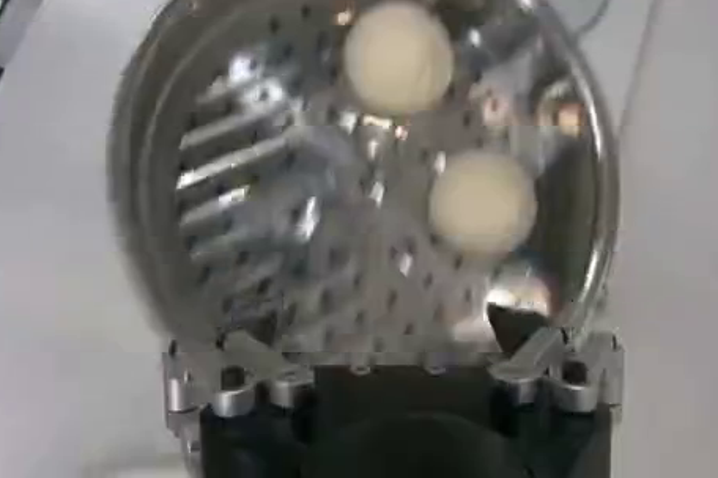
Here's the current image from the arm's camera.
For my lab report, what is the width of the pale cream steamed bun @ 397,49?
(A) 0.073m (B) 0.111m

(A) 0.073m

